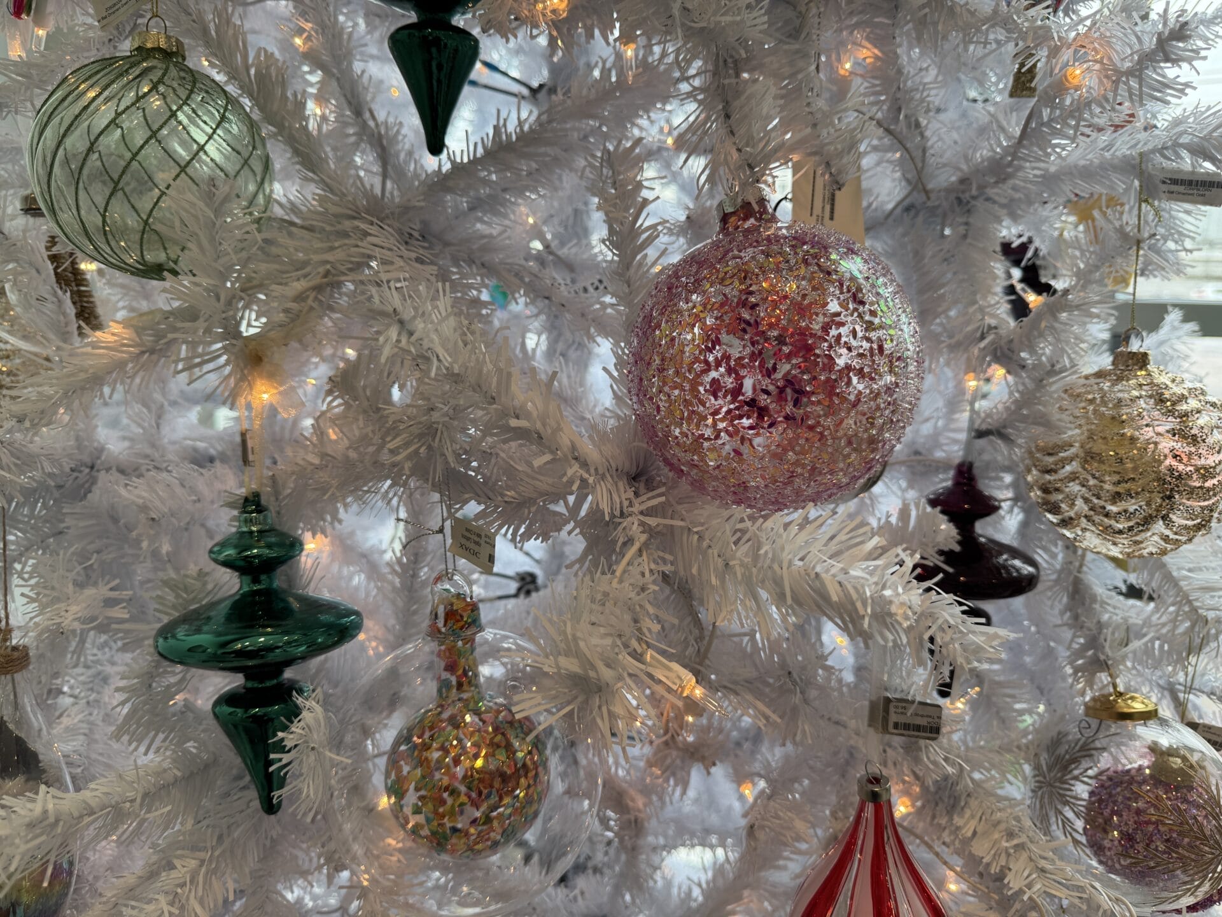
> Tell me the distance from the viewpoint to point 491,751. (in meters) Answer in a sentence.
From the viewpoint of this photo, point 491,751 is 0.402 m away.
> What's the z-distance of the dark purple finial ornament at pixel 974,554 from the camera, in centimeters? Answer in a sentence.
The distance between the lens and the dark purple finial ornament at pixel 974,554 is 51.3 cm.
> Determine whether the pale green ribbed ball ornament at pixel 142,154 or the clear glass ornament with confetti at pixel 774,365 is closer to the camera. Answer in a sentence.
Of the pale green ribbed ball ornament at pixel 142,154 and the clear glass ornament with confetti at pixel 774,365, the shallower in depth is the clear glass ornament with confetti.
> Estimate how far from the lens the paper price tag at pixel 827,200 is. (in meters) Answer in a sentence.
Along the camera's viewing axis, the paper price tag at pixel 827,200 is 0.484 m out.
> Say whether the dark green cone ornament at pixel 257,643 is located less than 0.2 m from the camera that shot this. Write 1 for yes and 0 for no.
0
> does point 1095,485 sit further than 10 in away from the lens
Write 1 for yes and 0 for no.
1
